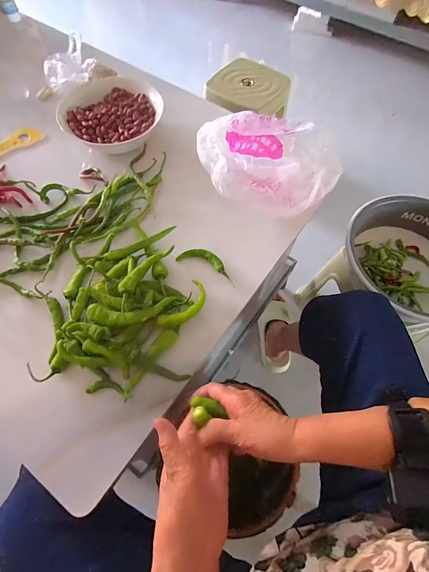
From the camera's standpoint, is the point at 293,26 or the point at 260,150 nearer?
the point at 260,150

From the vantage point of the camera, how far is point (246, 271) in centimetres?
52.5

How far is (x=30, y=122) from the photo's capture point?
0.960 metres

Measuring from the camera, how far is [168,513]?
25.7 centimetres

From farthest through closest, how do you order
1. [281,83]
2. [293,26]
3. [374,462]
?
1. [293,26]
2. [281,83]
3. [374,462]

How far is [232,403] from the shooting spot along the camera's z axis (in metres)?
0.353

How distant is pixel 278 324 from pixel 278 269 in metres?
0.166

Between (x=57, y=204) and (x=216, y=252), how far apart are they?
1.002ft

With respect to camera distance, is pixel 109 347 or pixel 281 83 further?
pixel 281 83

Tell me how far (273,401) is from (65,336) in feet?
1.400

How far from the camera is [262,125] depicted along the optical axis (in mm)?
502

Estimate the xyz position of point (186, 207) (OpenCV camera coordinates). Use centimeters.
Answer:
(-5.6, -15.7, 61.7)

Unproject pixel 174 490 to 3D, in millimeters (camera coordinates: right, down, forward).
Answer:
(-35, 178, 267)

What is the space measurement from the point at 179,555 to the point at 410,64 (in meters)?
2.431

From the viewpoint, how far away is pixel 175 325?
0.433 metres

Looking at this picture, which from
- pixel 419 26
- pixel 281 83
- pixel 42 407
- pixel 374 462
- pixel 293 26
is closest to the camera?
pixel 374 462

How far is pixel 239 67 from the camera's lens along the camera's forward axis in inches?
43.08

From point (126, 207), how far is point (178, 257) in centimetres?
14.1

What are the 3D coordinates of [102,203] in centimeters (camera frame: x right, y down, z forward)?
(-19.6, -14.3, 53.5)

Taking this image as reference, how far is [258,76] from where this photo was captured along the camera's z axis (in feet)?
3.644

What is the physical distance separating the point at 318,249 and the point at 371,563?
1.472 m

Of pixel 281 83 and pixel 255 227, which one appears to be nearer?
pixel 255 227

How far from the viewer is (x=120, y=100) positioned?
0.608 m
